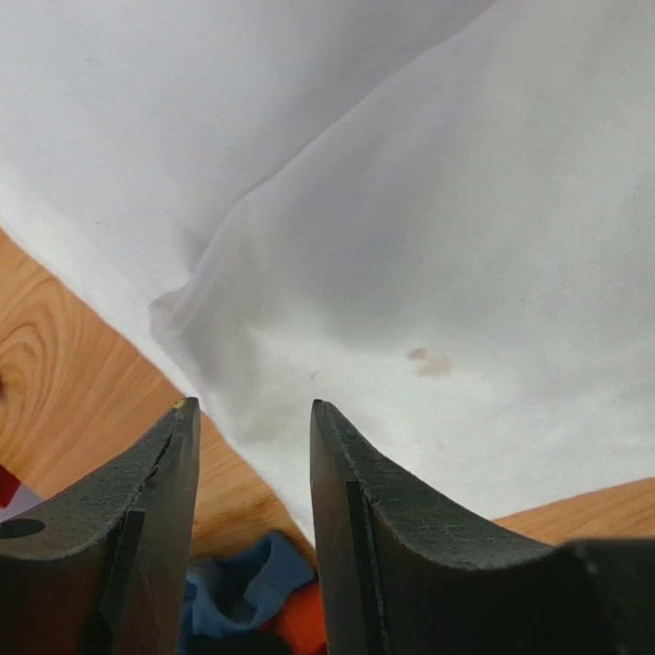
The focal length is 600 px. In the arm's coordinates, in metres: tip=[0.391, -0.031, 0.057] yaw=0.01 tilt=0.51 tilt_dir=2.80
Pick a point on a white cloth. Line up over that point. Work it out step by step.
White cloth: at (562, 209)
Where the gripper would land: (315, 333)
Error right in the picture ≈ 0.051 m
Error up in the picture ≈ 0.050 m
Picture right, in the arm's axes = (cos(yaw), sin(yaw)) = (cos(0.01), sin(0.01)) = (1.000, 0.010)
Picture up, in the arm's axes = (-sin(yaw), cos(yaw)) = (-0.010, 1.000)
Move = error right × picture right + error up × picture up = 0.051 × (1.000, 0.010) + 0.050 × (-0.010, 1.000) = (0.050, 0.051) m
Target = tip + move = (0.391, -0.031) + (0.050, 0.051) = (0.441, 0.020) m
Length of the move = √(0.050² + 0.051²) = 0.071 m
Lined up to begin with (within 0.02 m)? 0.071 ≥ 0.02, so no
